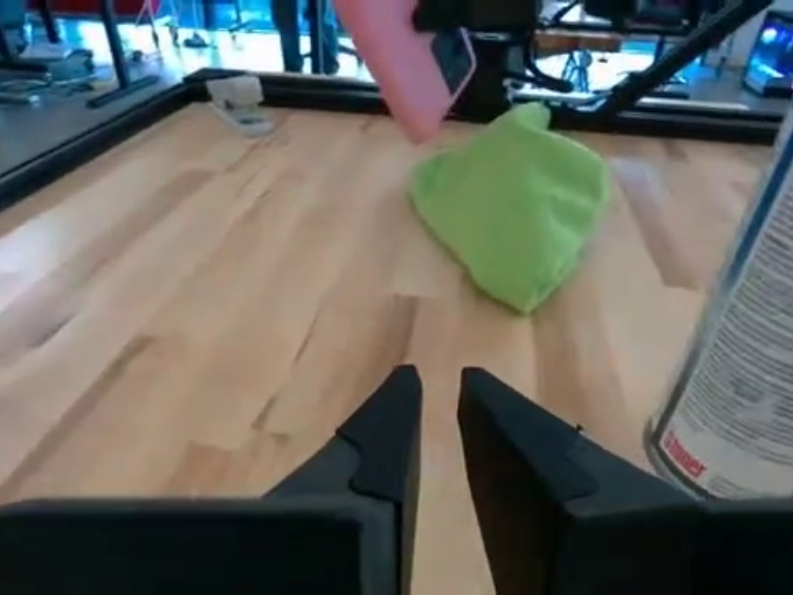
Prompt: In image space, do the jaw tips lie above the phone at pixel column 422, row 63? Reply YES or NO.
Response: NO

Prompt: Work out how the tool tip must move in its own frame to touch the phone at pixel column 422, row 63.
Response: 4 mm right, 79 mm up and 230 mm forward

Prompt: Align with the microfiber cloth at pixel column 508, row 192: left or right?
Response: Right

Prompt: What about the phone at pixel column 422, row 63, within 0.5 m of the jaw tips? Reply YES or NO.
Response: YES

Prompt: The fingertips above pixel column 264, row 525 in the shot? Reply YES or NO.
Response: YES

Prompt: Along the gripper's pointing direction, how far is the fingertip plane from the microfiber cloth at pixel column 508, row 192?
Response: 261 mm

